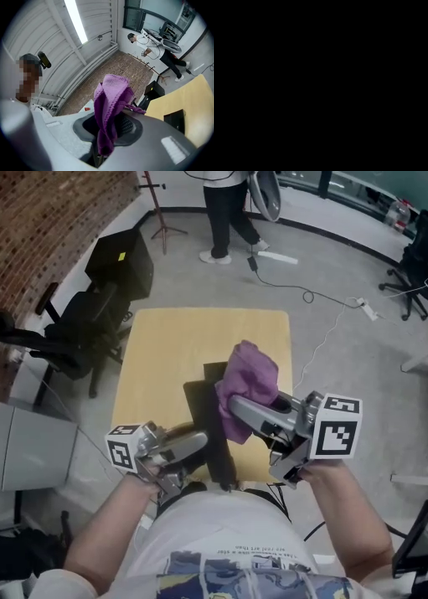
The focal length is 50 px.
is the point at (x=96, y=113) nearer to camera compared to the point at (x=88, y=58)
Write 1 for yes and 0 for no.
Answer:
1
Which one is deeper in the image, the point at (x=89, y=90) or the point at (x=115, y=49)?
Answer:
The more distant is the point at (x=115, y=49).
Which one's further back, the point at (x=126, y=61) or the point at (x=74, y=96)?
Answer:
The point at (x=126, y=61).
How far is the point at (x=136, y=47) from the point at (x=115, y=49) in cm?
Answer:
About 103cm.
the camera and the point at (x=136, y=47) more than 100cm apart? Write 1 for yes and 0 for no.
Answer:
1
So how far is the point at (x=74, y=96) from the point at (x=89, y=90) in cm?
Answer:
Roughly 71cm in a straight line.
